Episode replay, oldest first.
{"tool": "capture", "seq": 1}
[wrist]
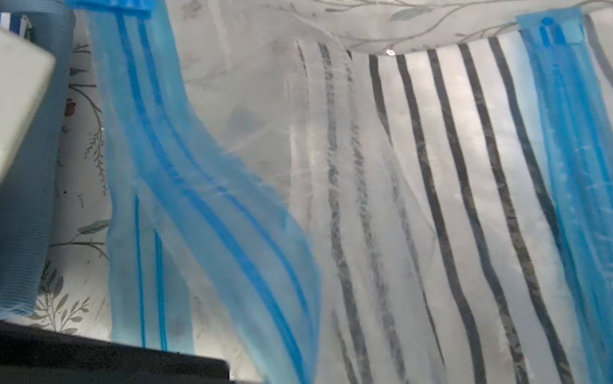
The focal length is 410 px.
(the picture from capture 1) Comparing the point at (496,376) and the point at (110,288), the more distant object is the point at (110,288).
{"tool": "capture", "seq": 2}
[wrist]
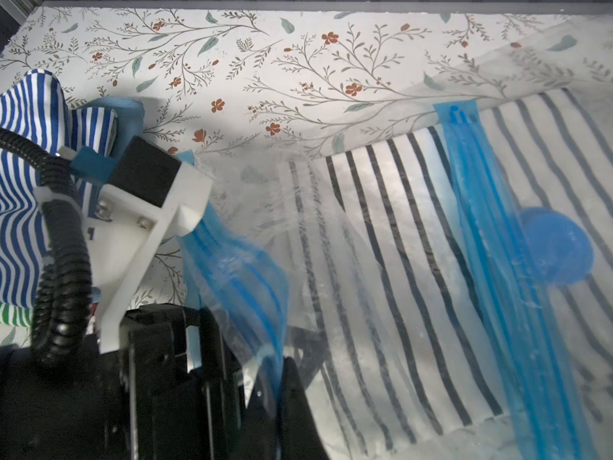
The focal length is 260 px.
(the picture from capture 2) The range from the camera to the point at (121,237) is 106 mm.
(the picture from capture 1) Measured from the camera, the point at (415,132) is 230 mm away.
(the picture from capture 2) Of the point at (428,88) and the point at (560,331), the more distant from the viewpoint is the point at (428,88).
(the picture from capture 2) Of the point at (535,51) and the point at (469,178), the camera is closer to the point at (469,178).
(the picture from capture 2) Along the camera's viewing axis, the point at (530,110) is 248 mm out.
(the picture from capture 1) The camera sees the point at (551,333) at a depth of 182 mm.
